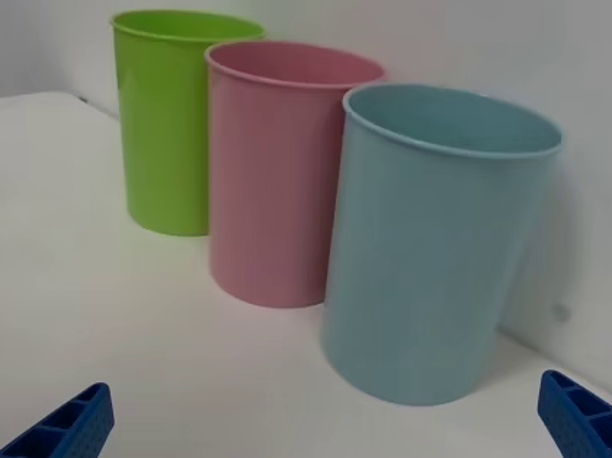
- estimated width of the light blue bin at pixel (431, 223): 13.9 cm
- true length of the light blue bin at pixel (431, 223): 26.5 cm
- est. distance the light blue bin at pixel (431, 223) to the pink bin at pixel (276, 130): 15.7 cm
